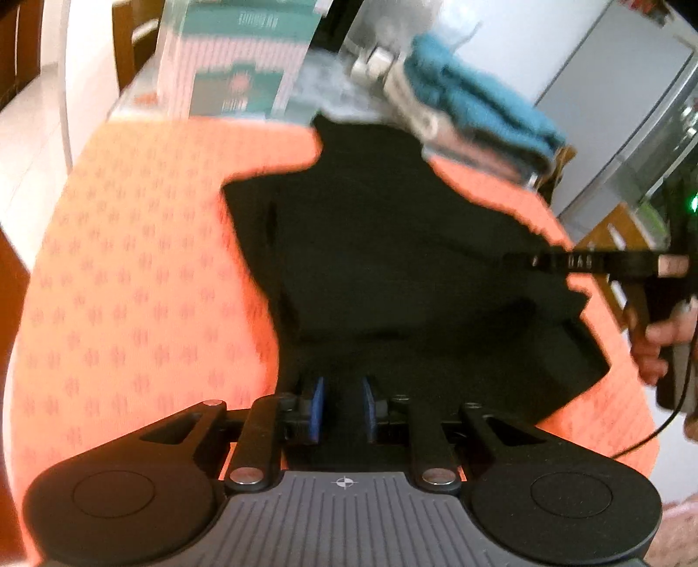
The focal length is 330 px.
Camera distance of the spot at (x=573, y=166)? 1.065 m
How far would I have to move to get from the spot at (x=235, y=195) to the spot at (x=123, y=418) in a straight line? 0.185 m
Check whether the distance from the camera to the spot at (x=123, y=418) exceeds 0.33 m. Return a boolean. False
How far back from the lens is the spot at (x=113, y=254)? 0.190 m
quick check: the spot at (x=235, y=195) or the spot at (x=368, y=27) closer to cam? The spot at (x=235, y=195)
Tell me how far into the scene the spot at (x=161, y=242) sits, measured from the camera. 0.211 m
